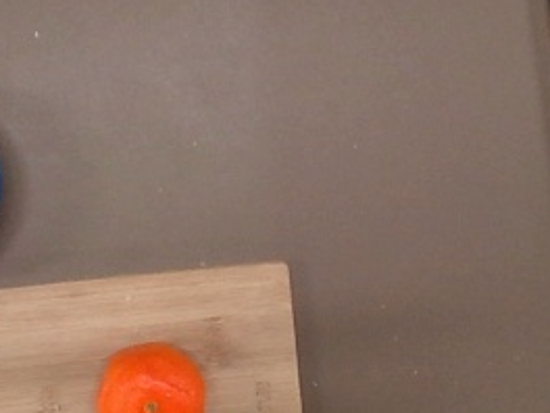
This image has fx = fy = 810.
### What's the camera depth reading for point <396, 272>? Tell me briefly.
It's 0.612 m away.

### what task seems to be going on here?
Possibly picking up or placing the fruit

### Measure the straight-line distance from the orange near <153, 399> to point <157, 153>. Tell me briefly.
~0.177 m

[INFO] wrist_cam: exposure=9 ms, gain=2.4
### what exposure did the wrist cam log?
9 ms

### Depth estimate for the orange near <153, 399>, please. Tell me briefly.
Somewhere near 0.512 m.

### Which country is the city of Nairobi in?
Kenya

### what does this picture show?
A small orange citrus fruit on a wooden board, on a mostly bare grey-brown surface.

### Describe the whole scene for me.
A wooden cutting board sits on a plain grey-brown surface, with an orange citrus fruit resting on it near the bottom of the frame. The edge of something blue is just visible on the left. The rest of the surface is mostly empty apart from a few specks.

